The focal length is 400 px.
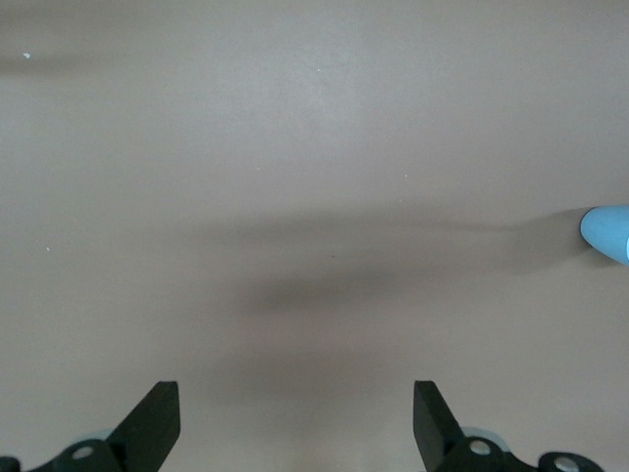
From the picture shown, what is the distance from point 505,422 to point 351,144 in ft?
1.590

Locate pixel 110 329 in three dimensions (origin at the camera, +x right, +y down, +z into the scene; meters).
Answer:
(-0.295, 0.136, 0.575)

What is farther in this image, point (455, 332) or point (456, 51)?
point (455, 332)

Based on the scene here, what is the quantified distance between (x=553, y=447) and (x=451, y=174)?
1.539ft

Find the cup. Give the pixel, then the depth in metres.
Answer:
[617,238], 0.472 metres

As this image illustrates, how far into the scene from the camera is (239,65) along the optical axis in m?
0.491

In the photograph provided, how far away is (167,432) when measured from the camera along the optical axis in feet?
0.465

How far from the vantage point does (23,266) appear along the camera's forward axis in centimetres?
55.5

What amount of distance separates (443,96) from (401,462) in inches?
21.63

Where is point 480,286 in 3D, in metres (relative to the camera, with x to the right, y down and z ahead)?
(0.236, 0.072, 0.558)

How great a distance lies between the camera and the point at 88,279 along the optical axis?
1.834ft

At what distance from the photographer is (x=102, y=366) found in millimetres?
588

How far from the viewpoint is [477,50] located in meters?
0.485

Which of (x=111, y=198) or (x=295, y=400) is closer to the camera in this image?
(x=111, y=198)

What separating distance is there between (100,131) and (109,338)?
0.290 m

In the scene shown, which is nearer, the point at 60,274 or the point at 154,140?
the point at 154,140

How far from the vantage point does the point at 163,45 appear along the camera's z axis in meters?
0.485

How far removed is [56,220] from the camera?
1.772ft
